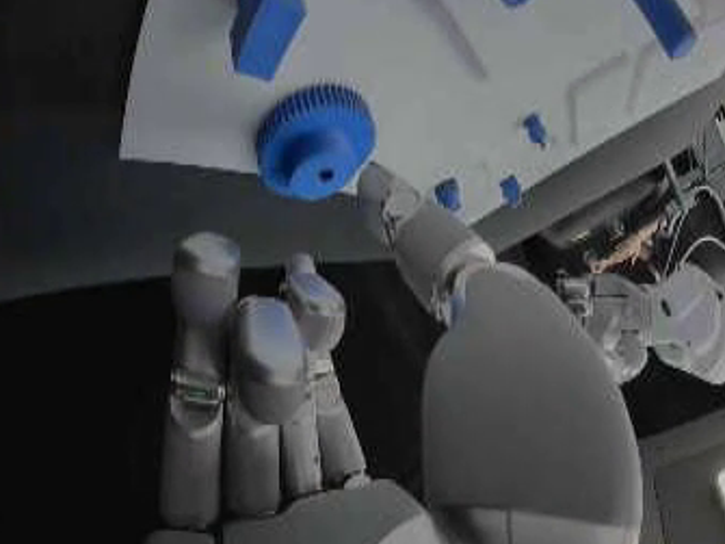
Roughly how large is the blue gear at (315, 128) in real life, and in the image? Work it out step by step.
Physical span ≈ 4.7 cm
Edges: (315, 85), (315, 198)
Span in pixels = 198 − 85 = 113 px
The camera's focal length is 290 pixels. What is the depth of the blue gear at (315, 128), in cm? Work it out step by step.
Depth = focal length × physical span / span in pixels = 290 × 4.7 / 113 = 12.1 cm
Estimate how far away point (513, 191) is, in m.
0.274
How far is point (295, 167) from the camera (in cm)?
12.4
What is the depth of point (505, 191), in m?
0.280
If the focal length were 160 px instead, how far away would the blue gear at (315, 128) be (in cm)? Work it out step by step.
Depth = focal length × physical span / span in pixels = 160 × 4.7 / 113 = 6.7 cm
